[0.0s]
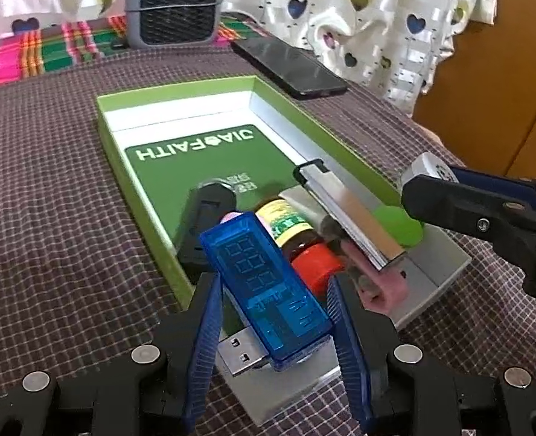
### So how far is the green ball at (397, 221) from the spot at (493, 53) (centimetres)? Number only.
83.4

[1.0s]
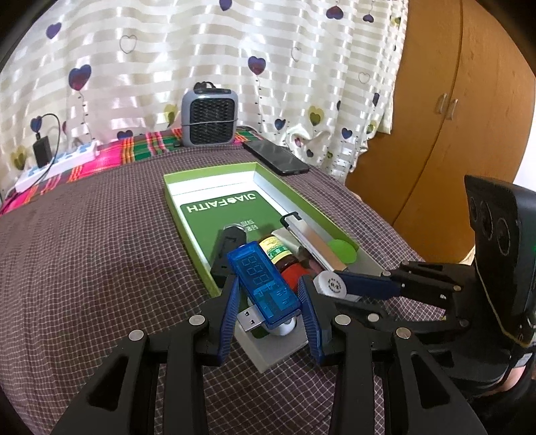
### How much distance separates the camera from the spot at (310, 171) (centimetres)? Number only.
40.0

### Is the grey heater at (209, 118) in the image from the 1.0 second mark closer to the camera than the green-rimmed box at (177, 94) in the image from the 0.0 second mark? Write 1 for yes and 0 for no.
0

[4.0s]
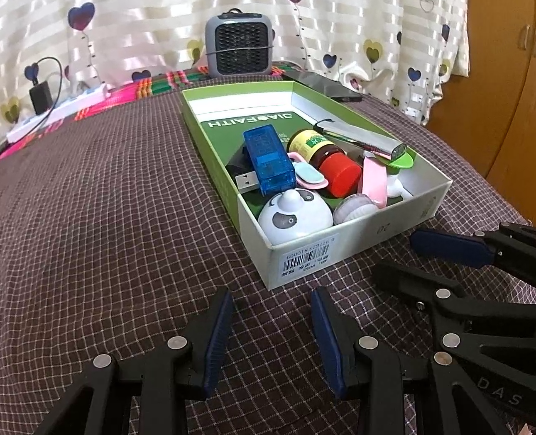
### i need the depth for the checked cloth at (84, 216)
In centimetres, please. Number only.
16.2

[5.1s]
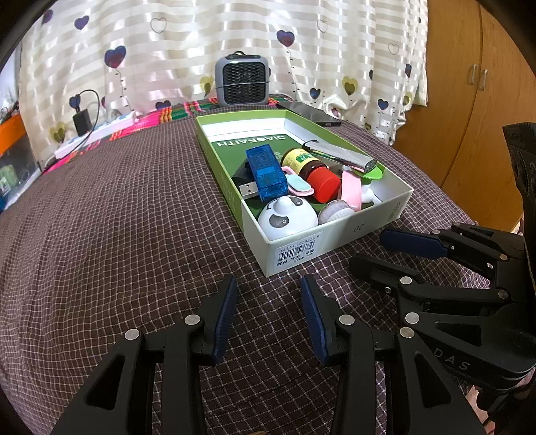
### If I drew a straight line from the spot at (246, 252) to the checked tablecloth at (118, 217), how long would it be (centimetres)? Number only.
13.4

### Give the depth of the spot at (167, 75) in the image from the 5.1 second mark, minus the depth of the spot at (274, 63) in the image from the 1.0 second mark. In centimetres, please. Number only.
-8.4

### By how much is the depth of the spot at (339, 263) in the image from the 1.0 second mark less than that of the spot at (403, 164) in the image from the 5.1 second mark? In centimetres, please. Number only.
7.9

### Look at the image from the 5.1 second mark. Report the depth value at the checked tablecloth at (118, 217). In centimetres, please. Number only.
16.1

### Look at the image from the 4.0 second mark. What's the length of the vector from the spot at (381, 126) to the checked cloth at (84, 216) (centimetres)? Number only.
33.3

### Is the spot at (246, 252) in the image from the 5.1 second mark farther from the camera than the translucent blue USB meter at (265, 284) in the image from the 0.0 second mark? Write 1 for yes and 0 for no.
1

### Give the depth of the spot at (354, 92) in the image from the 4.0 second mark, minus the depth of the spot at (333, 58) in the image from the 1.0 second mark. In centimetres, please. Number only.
-11.9

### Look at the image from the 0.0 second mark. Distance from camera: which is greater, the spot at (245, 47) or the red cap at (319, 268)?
spot at (245, 47)

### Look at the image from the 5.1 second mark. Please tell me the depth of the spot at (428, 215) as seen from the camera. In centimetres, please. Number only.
17.5

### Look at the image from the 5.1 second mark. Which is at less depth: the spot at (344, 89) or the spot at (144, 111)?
spot at (144, 111)

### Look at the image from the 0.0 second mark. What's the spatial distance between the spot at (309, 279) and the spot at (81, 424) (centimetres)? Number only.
13.4

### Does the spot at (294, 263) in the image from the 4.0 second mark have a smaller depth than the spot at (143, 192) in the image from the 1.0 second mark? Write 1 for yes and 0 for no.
1

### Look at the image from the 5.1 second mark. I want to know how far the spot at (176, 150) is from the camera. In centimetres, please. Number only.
25.7

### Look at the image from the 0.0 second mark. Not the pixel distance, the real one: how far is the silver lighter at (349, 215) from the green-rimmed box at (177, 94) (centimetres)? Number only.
17.6

